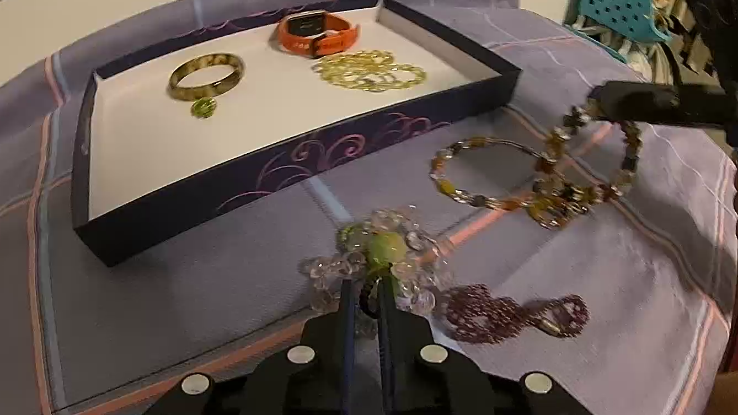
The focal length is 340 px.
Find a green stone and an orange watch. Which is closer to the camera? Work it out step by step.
Green stone: at (388, 249), depth ≈ 14.5 cm
Orange watch: at (293, 32), depth ≈ 28.0 cm
Comparison: 14.5 < 28.0
Answer: green stone
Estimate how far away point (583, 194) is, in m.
0.17
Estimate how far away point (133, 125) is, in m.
0.20
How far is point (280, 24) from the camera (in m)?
0.27
